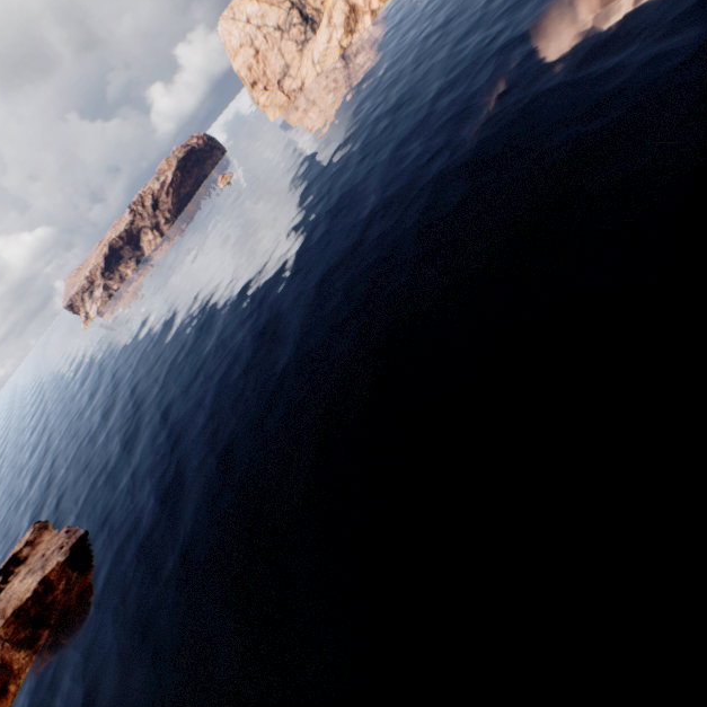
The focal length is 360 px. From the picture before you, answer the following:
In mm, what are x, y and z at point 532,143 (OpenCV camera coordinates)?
(14137, -16588, 28814)

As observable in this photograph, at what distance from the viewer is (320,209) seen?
166 ft

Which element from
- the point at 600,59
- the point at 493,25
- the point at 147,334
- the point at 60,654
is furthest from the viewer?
the point at 147,334

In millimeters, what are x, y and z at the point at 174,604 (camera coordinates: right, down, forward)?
(-13652, 19090, 27113)

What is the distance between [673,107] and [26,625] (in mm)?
69674

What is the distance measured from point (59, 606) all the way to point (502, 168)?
61.4 metres

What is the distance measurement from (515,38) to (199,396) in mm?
54215

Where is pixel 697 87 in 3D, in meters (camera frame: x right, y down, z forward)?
(20.43, -15.83, 21.79)

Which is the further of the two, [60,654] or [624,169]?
[60,654]

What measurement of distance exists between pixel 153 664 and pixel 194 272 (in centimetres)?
7088

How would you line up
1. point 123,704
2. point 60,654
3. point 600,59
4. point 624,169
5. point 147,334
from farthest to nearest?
point 147,334 > point 60,654 > point 600,59 > point 123,704 > point 624,169

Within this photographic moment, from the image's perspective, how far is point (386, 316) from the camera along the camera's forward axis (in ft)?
95.5

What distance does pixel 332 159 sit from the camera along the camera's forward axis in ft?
194

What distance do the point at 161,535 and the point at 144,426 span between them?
21.5 m

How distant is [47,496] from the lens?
6224 centimetres

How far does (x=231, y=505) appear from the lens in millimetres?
28921

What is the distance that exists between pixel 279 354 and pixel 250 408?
6.09 metres

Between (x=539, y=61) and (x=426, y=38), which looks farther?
(x=426, y=38)

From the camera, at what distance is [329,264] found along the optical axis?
132 feet

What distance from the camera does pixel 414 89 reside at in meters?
51.9

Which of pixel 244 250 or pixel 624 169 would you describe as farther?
pixel 244 250

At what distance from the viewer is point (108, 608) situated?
1276 inches

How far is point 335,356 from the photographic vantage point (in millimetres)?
30548
